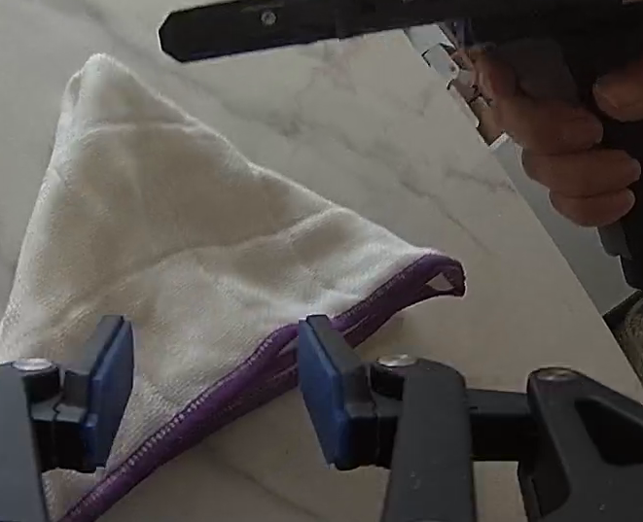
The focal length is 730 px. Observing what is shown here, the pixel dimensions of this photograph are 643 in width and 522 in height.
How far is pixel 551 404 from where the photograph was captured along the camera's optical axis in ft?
0.311

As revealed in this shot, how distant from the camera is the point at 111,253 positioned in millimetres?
215

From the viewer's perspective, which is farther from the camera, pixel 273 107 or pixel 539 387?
pixel 273 107

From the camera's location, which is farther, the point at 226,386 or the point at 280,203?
the point at 280,203

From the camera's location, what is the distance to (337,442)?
0.108 meters

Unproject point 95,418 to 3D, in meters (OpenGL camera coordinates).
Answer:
(-0.033, -0.024, -0.103)

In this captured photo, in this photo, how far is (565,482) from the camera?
0.077m

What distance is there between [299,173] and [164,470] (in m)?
0.180

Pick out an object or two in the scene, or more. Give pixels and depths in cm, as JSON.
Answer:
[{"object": "towel", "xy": [179, 239], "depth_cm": 23.7}]

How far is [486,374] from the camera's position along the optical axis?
1.168 feet

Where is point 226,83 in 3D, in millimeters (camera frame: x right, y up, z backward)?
(-47, 88, -351)

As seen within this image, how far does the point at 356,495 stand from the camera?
0.244 m

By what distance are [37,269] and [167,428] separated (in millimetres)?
58

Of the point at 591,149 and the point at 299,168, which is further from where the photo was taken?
the point at 299,168

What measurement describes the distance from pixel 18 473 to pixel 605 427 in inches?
2.92

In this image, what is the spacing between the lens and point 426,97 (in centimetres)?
53.8

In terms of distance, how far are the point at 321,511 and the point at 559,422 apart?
0.156m

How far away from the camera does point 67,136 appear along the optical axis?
226 millimetres
